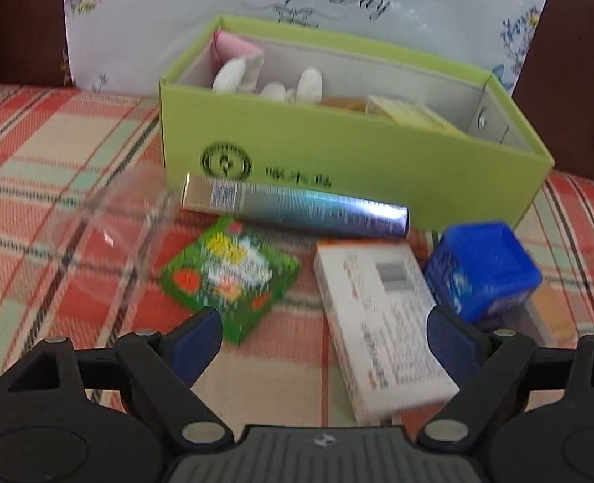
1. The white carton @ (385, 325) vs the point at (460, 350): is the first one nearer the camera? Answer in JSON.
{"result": false}
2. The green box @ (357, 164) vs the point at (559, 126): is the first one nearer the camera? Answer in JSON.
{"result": true}
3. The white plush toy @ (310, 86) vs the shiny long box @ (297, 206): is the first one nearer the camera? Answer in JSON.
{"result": false}
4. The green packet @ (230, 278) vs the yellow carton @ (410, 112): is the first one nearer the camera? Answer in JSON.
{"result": true}
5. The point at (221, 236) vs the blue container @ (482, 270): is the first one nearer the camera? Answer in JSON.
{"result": false}
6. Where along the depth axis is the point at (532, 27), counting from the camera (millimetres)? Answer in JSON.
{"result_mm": 315}
